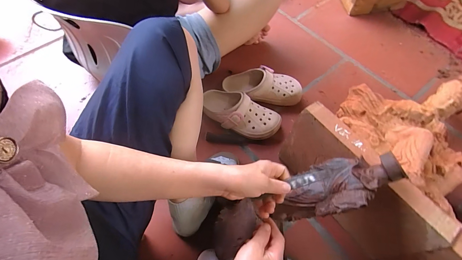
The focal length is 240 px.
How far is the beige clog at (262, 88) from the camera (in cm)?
76.5
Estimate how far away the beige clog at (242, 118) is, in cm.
71.4
